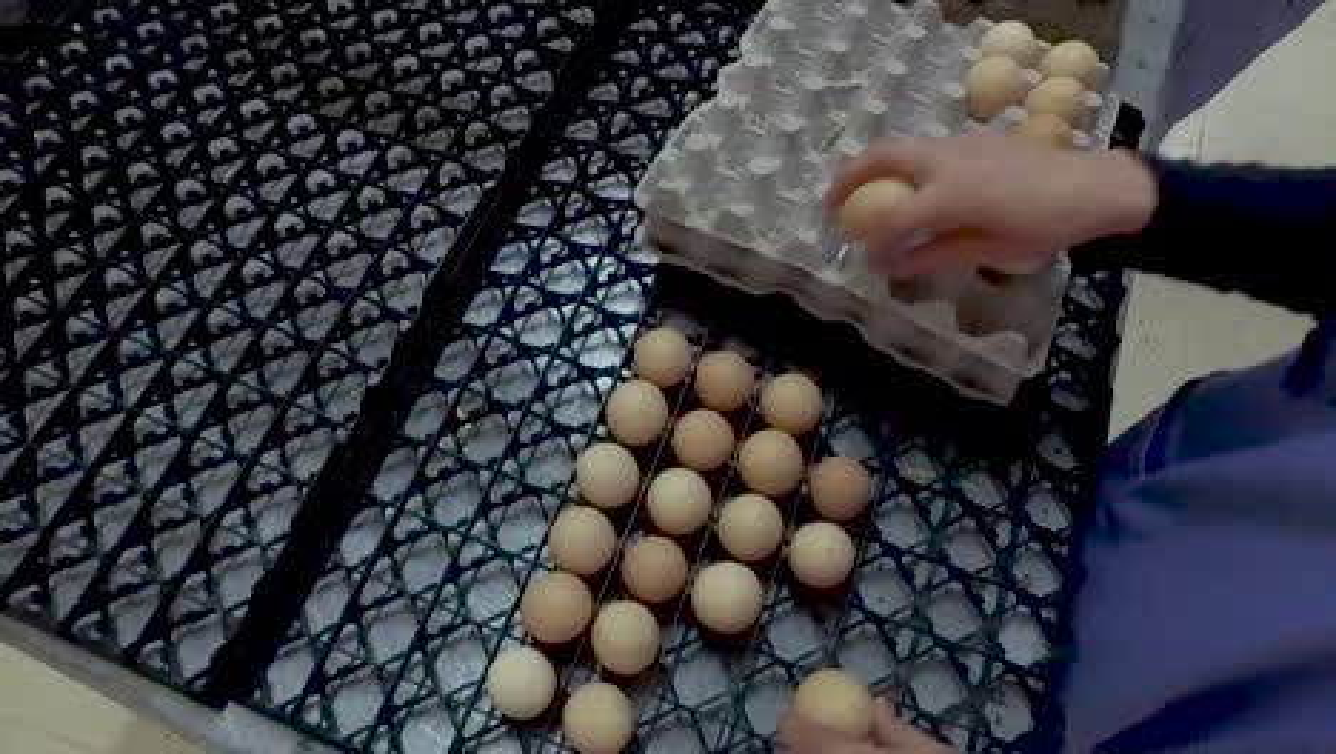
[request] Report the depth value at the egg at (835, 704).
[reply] 107.0 cm
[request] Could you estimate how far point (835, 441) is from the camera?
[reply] 121.1 cm
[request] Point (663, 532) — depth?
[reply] 115.9 cm
